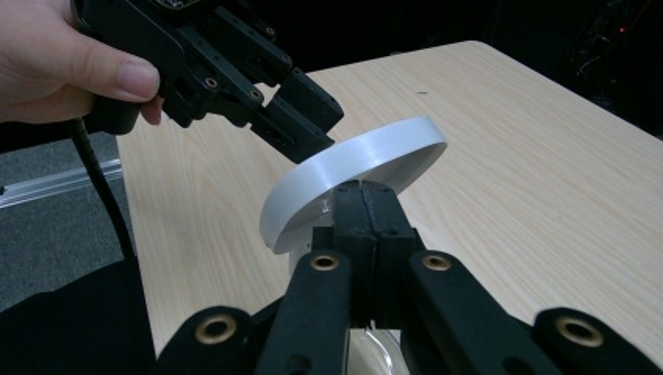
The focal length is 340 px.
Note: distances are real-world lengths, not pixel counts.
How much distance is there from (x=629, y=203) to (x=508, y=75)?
0.26 metres

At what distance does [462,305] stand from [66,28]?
18.2 cm

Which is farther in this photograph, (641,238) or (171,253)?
(641,238)

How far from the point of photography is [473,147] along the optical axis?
15.35 inches

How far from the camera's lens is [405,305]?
0.248 feet

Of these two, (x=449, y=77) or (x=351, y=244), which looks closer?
(x=351, y=244)

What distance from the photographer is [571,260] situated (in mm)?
293

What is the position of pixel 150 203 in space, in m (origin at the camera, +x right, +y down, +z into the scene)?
(-0.164, 0.014, 0.308)

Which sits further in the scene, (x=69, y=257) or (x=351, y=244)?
(x=69, y=257)

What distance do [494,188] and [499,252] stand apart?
80 millimetres

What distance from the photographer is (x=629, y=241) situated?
31.1 cm

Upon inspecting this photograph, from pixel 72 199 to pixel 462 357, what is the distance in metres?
1.27

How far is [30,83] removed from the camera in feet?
0.52

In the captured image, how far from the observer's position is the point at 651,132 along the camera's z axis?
1431mm

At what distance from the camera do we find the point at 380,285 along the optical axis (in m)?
0.08

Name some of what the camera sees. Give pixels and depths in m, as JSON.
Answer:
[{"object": "grey plastic lid", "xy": [352, 167], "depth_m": 0.108}]

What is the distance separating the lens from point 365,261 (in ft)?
0.26

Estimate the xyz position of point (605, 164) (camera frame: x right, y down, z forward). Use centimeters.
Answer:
(31.3, -2.7, 38.3)
